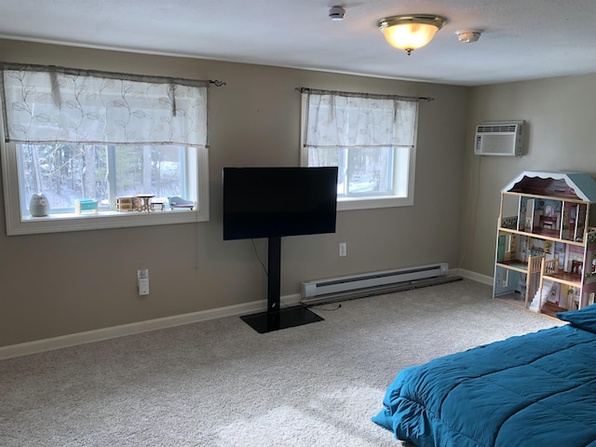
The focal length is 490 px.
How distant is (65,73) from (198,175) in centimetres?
120

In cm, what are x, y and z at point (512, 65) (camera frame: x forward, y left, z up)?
(398, -174, 128)

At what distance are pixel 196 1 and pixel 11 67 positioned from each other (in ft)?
5.48

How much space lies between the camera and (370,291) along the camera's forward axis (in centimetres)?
493

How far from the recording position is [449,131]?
5391mm

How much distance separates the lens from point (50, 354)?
3.51 m

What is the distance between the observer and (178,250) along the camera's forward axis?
4.03m

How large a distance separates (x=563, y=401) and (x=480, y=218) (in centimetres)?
358

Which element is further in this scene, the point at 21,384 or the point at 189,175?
the point at 189,175

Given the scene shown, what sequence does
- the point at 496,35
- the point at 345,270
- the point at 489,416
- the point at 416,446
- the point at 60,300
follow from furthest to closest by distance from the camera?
the point at 345,270 > the point at 60,300 > the point at 496,35 > the point at 416,446 > the point at 489,416

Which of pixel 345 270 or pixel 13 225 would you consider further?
pixel 345 270

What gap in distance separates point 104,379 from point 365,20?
2687 mm

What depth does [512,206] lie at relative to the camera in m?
5.09

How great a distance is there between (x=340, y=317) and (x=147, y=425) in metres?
2.06

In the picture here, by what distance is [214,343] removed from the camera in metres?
3.74

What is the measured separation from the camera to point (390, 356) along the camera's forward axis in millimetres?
3580

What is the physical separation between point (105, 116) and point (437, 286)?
367cm

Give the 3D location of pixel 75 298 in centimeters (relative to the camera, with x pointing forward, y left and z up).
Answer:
(366, 165, -56)

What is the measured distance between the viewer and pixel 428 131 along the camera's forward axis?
5.25 metres

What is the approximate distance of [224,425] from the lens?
8.79 feet

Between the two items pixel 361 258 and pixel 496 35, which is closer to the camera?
pixel 496 35

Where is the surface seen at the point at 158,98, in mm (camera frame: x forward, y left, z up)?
(3758, 1065, 958)

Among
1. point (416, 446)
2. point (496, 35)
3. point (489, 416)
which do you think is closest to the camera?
point (489, 416)
